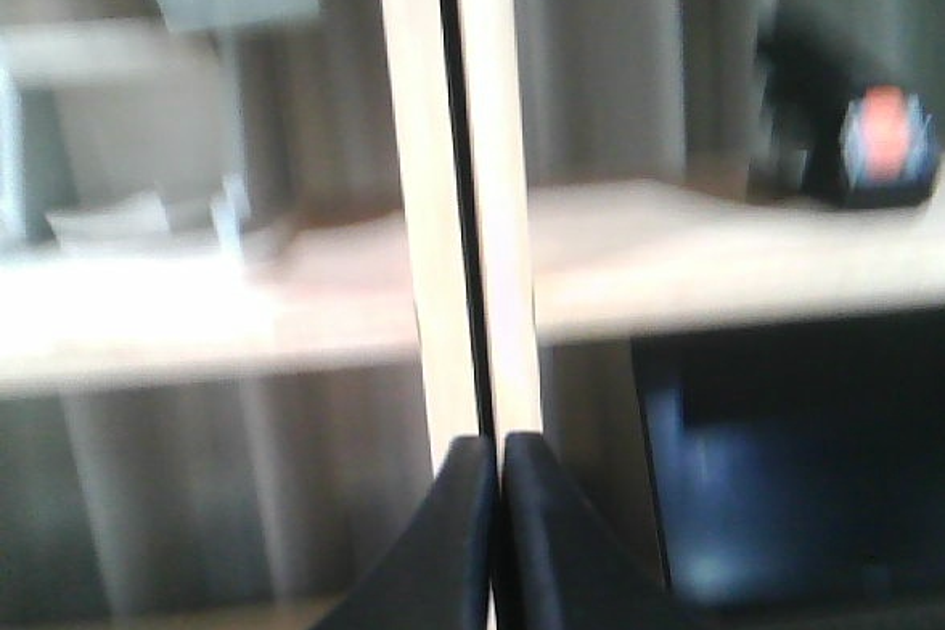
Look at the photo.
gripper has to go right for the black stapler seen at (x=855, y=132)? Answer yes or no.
yes
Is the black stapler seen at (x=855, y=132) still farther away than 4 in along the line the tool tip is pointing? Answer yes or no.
yes
